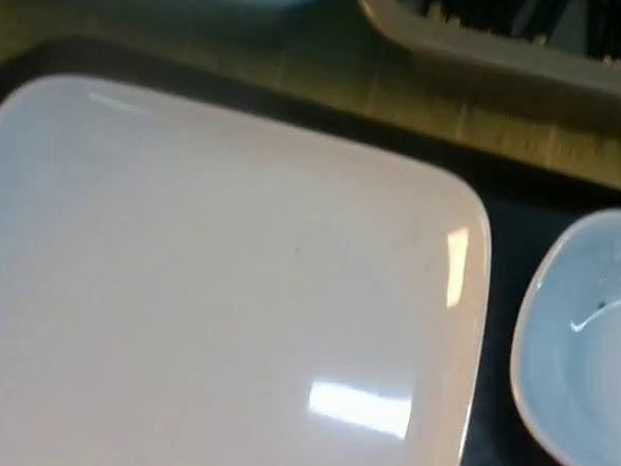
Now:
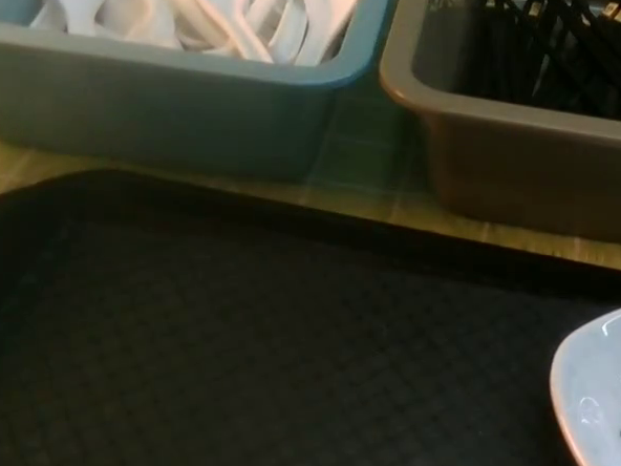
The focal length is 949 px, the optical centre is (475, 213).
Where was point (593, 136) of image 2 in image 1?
[568, 91]
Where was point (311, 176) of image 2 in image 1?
[287, 39]
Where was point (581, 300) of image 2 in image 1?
[547, 205]
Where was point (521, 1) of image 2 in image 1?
out of view
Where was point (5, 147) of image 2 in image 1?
out of view
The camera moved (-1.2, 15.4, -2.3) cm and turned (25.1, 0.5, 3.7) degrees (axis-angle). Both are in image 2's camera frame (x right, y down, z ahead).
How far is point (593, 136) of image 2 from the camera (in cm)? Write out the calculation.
In image 1: (568, 91)
Lens distortion: small
Without the rotation = (568, 91) rotated by (-25.1, -0.5, -3.7) degrees = (569, 511)
Parallax in y = 511 − 136 = 375 px
Pixels from centre = 511 − 213 = 298 px
Depth = (focal length × move down − pixels from centre × move ahead) ÷ parallax = (949 × 15.4 − 298 × (-2.3)) ÷ 375 = (14614.6 − (-685.4)) ÷ 375 = 15300 ÷ 375 = 40.8 cm
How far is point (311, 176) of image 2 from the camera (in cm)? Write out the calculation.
In image 1: (287, 39)
Lens distortion: small
Without the rotation = (287, 39) rotated by (-25.1, -0.5, -3.7) degrees = (277, 475)
Parallax in y = 475 − 176 = 299 px
Pixels from centre = 475 − 213 = 262 px
Depth = (focal length × move down − pixels from centre × move ahead) ÷ parallax = (949 × 15.4 − 262 × (-2.3)) ÷ 299 = (14614.6 − (-602.6)) ÷ 299 = 15217.2 ÷ 299 = 50.9 cm
